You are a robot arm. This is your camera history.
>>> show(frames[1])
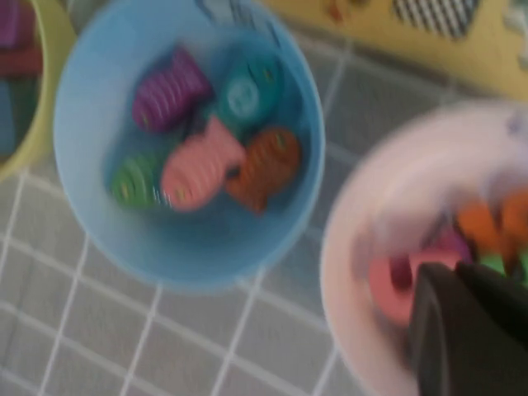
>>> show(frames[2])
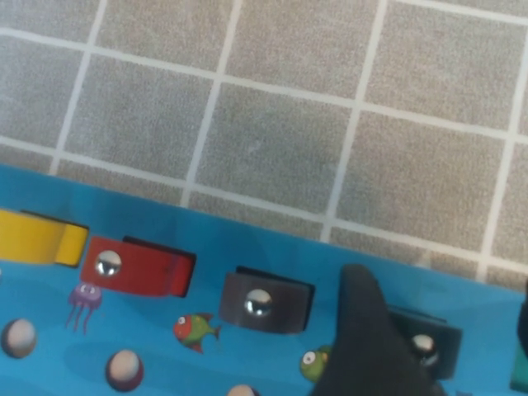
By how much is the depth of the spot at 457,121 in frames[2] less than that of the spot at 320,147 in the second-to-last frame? 2.9 cm
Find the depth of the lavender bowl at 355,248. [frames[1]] 23.1 cm
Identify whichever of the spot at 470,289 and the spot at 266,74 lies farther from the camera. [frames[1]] the spot at 266,74
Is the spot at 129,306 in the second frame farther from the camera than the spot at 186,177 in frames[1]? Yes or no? no
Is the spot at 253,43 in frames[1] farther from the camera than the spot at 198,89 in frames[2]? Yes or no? yes
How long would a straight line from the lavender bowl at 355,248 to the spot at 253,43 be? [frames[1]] 10.6 cm
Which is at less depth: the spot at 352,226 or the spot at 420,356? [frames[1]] the spot at 420,356
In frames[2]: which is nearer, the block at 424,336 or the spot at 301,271 the block at 424,336
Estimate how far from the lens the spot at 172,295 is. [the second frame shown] 16.2 cm
